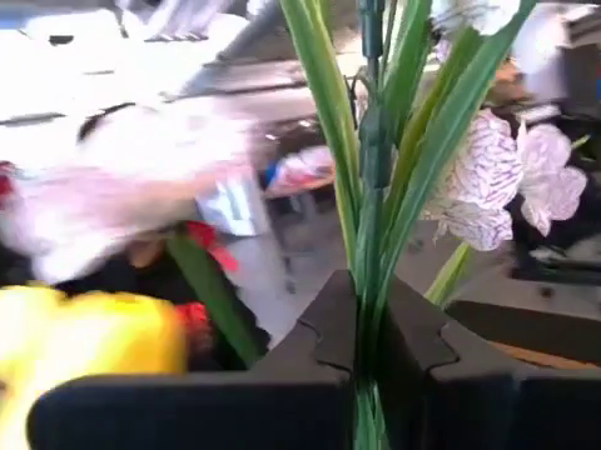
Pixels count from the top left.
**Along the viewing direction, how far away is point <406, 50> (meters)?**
0.082 meters

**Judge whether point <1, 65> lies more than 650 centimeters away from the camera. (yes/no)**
No

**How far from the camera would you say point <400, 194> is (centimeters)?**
8.8 centimeters

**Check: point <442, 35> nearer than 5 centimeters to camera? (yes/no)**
No

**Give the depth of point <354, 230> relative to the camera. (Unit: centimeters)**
9.1 centimeters

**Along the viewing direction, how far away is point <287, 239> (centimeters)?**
364.3 centimeters

